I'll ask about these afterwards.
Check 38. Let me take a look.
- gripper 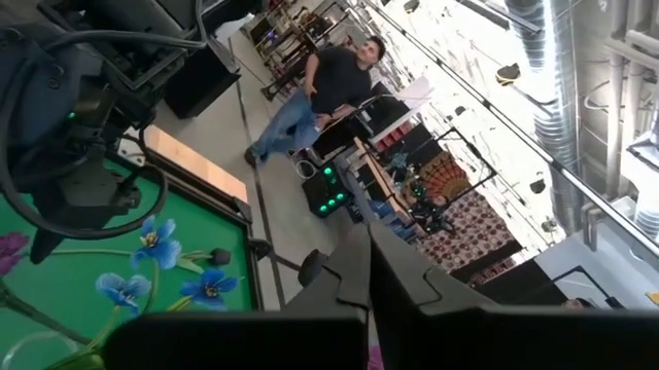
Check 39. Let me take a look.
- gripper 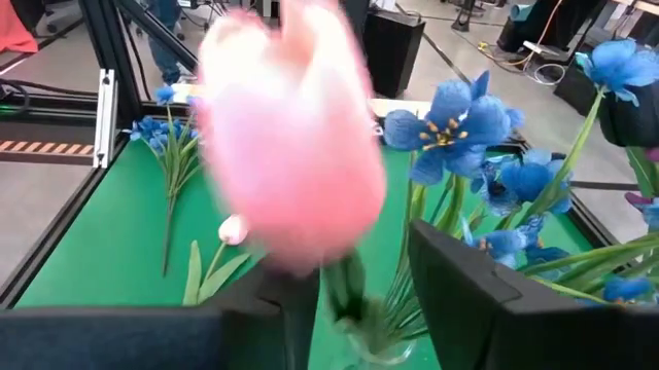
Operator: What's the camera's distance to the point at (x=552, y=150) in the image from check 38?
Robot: 3.90 meters
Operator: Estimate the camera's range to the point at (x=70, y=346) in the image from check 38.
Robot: 0.38 meters
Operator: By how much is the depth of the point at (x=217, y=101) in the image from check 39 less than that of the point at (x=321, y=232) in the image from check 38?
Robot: 3.44 meters
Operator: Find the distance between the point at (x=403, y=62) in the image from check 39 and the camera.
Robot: 2.42 meters
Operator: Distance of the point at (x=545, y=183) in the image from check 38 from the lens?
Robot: 4.06 meters
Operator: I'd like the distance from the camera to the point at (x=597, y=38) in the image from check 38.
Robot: 2.79 meters
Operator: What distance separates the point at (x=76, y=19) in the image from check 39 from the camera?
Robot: 2.98 meters
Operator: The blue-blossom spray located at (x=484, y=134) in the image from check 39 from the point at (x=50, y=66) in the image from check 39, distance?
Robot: 3.20 meters
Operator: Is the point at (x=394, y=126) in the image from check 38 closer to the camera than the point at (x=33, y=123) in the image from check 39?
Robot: No
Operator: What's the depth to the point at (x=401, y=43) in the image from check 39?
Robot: 2.36 meters
